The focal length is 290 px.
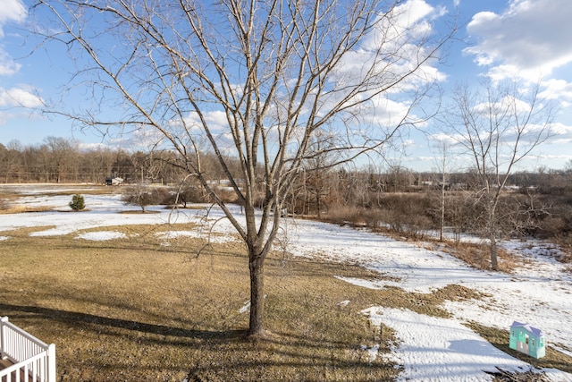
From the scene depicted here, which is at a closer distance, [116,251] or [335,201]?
[116,251]

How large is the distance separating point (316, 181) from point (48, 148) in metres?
69.7

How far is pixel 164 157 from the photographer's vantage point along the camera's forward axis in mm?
4363

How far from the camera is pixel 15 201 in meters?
26.7

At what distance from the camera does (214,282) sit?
7.74 meters

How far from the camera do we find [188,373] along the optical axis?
4012 mm

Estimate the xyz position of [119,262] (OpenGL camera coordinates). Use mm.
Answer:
(-5350, -2295, -9227)

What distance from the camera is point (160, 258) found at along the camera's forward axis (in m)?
10.0

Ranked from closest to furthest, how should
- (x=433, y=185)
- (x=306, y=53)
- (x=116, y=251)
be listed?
1. (x=306, y=53)
2. (x=116, y=251)
3. (x=433, y=185)

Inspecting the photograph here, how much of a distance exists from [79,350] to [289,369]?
316cm

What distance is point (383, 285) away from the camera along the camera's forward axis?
858cm

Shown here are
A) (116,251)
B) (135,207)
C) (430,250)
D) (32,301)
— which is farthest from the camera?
(135,207)

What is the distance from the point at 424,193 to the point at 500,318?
18345mm

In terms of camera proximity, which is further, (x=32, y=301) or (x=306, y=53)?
(x=32, y=301)

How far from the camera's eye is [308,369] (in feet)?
13.7

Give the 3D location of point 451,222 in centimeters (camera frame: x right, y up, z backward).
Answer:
(1196, -226, -2073)

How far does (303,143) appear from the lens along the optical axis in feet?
13.2

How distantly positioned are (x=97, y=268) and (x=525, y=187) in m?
39.1

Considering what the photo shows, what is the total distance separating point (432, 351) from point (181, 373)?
12.9 feet

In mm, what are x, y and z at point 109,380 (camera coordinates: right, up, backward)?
(-2323, -2494, -3783)

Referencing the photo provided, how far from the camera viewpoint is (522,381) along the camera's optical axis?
4.03 m

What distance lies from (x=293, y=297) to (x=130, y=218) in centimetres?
1542

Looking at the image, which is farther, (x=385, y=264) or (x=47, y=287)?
(x=385, y=264)
